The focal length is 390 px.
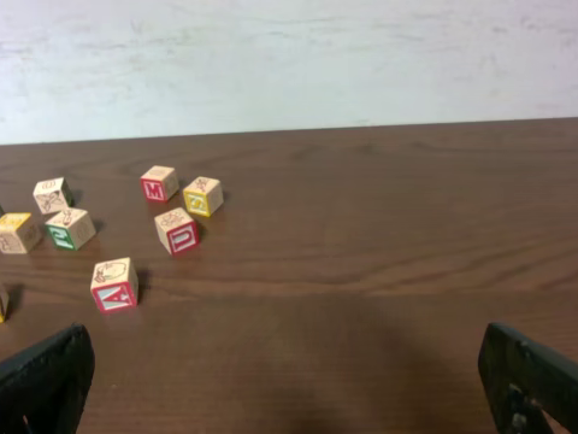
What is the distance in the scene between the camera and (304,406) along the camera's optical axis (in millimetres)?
247

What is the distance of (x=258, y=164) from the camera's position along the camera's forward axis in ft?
1.693

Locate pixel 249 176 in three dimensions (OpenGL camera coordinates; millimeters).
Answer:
(-50, 51, -490)

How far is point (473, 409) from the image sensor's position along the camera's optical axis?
24.1cm

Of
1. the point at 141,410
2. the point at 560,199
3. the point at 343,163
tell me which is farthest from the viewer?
the point at 343,163

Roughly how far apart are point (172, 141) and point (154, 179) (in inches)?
6.79

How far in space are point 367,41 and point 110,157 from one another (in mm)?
396

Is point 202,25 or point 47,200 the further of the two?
point 202,25

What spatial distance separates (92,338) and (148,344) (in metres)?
0.047

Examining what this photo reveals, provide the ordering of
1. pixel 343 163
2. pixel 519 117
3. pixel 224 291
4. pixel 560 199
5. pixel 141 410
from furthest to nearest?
pixel 519 117, pixel 343 163, pixel 560 199, pixel 224 291, pixel 141 410

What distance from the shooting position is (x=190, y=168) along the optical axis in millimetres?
516

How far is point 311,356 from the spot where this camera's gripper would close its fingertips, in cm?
19.4

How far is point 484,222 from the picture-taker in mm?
390

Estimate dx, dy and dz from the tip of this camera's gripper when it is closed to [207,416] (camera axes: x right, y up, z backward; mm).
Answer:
(-49, -92, -150)

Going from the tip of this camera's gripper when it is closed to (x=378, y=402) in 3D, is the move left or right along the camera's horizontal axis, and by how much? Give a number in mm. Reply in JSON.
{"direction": "right", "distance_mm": 59}

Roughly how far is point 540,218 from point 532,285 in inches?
4.01

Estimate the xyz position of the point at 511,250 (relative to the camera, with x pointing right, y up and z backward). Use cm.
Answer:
(20.0, -3.0, -35.5)

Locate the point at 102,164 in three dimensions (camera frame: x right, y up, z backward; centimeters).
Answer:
(-26.2, 7.4, -54.0)

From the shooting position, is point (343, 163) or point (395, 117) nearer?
point (343, 163)

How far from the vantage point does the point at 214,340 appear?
0.292m

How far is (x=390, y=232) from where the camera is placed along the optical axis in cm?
38.7

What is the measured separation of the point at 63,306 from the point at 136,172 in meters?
0.232

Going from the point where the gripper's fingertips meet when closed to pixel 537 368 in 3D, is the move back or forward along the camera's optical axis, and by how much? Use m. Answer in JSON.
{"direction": "back", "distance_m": 0.019}

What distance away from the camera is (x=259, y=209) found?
0.431 m

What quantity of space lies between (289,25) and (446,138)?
0.866 ft

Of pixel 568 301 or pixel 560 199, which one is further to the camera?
pixel 560 199

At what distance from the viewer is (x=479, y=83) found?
55.9 centimetres
